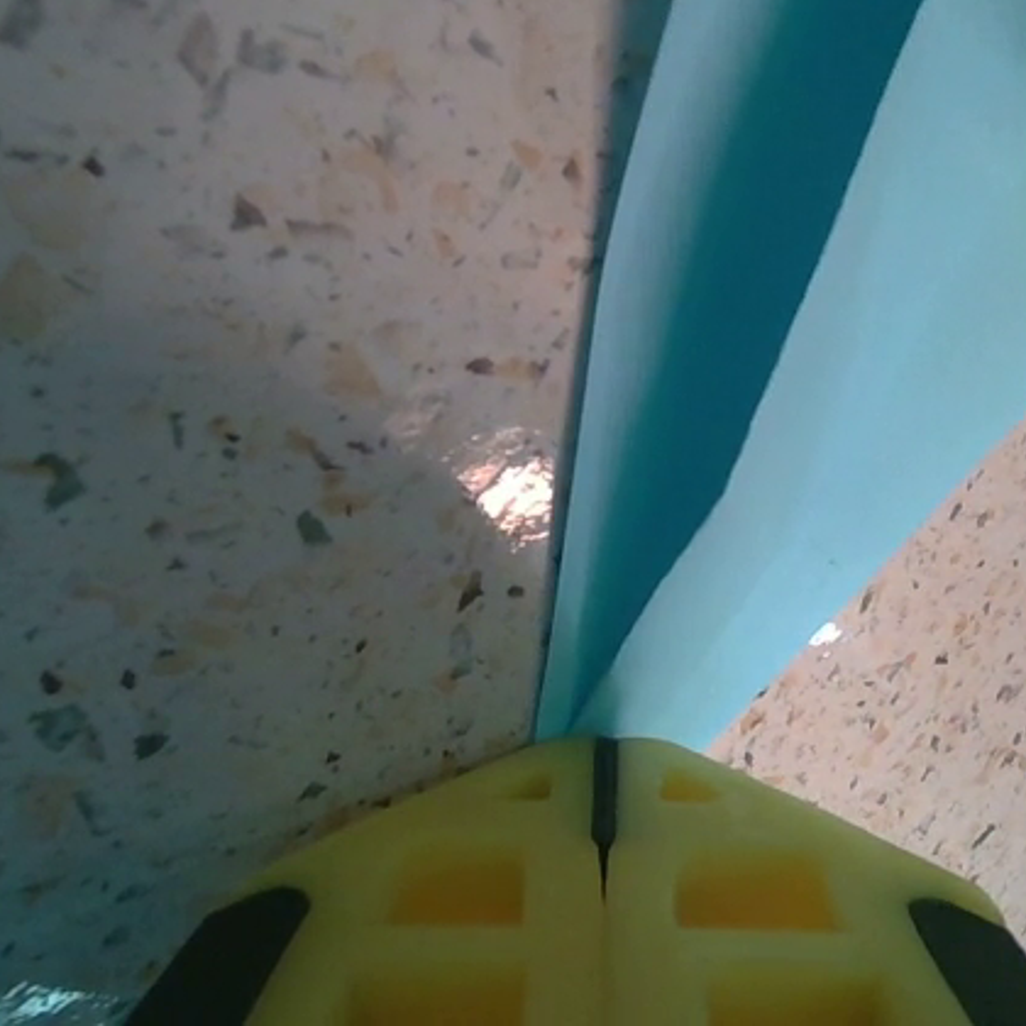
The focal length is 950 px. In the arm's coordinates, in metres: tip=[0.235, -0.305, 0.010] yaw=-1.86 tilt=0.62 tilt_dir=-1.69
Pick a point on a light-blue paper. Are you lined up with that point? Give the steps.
Light-blue paper: pixel (890, 218)
Where the gripper would land, going straight down: (592, 773)
Offset right in the picture ≈ 0.034 m
Offset up in the picture ≈ 0.052 m
Picture right, in the arm's axes = (cos(yaw), sin(yaw)) = (cos(-1.86), sin(-1.86)) = (-0.285, -0.958)
Picture up, in the arm's axes = (-sin(yaw), cos(yaw)) = (0.958, -0.285)
Move = offset right × picture right + offset up × picture up = 0.034 × (-0.285, -0.958) + 0.052 × (0.958, -0.285) = (0.040, -0.047) m
Goal = tip + move = (0.235, -0.305) + (0.040, -0.047) = (0.275, -0.352) m
Distance to move = √(0.040² + (-0.047)²) = 0.062 m
Lined up (within 0.02 m)? 0.062 ≥ 0.02, so no
